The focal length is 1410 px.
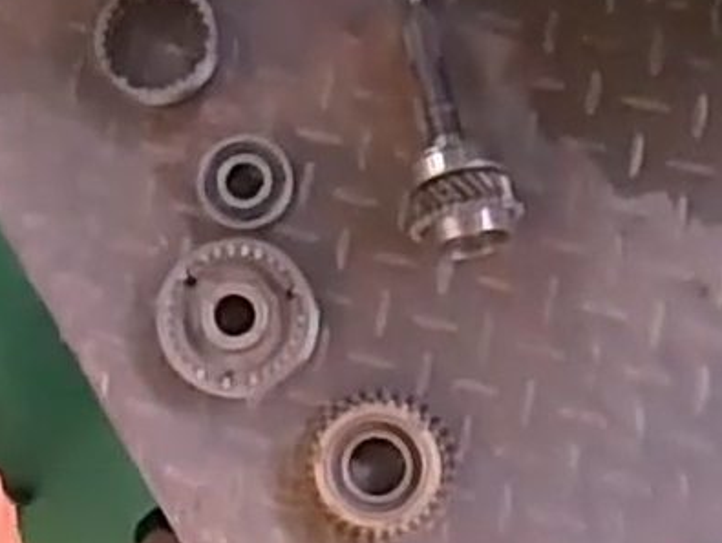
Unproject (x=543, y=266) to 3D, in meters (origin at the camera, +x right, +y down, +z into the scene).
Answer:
(0.093, -0.003, 0.726)

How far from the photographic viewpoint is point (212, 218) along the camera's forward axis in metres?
0.74

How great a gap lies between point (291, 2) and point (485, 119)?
123mm

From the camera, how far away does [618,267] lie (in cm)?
72.5

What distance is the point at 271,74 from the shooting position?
75.9cm

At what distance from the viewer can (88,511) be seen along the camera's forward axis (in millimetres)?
1321

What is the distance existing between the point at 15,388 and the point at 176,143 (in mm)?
753

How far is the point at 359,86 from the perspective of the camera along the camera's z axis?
2.455 ft

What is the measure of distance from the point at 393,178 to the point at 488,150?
51mm

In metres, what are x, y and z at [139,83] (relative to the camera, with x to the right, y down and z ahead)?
(-0.119, -0.101, 0.757)

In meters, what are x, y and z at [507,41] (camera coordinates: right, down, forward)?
(0.076, -0.120, 0.744)

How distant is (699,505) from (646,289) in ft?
0.36

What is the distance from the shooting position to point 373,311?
740 millimetres

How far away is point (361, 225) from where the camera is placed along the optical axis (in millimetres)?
738

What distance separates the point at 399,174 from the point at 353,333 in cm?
8.7

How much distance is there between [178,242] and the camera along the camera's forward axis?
0.74 metres

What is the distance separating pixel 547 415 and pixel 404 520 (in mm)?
91

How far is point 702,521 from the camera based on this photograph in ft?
2.30
